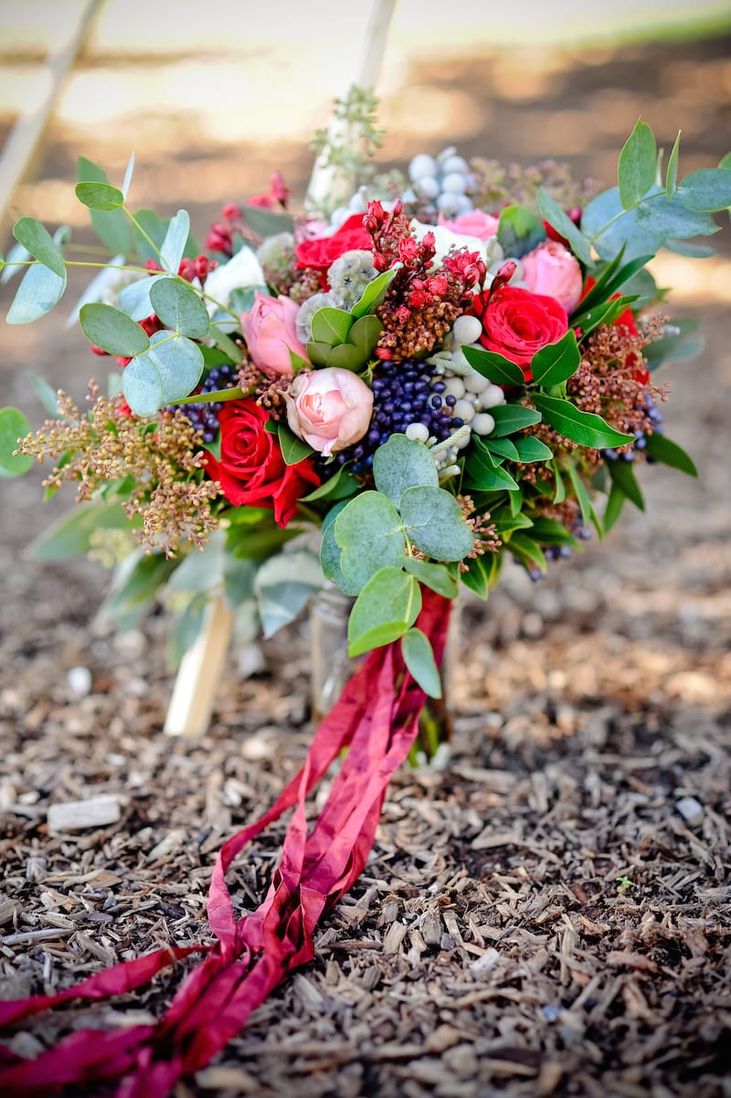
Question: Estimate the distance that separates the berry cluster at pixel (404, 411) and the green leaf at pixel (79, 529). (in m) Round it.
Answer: 0.33

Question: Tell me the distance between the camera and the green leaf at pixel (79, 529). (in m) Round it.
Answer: 0.93

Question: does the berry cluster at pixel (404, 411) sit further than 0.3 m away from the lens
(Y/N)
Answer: Y

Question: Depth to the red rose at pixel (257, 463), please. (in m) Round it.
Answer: 0.71

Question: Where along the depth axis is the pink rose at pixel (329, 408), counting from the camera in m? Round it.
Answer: 0.68

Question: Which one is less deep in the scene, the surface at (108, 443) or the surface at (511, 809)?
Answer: surface at (108, 443)

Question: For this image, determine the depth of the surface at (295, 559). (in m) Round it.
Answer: 0.83

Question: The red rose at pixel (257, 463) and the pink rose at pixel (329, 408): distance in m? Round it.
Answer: 0.06

